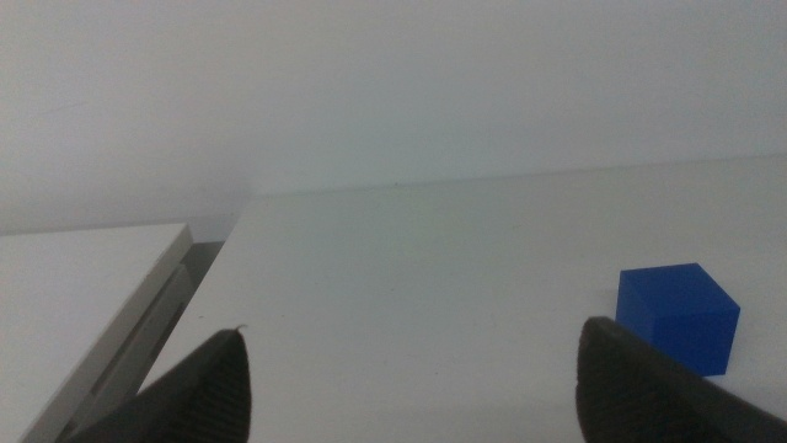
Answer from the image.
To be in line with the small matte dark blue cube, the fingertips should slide 158 mm to the right.
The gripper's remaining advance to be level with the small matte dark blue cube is 176 mm.
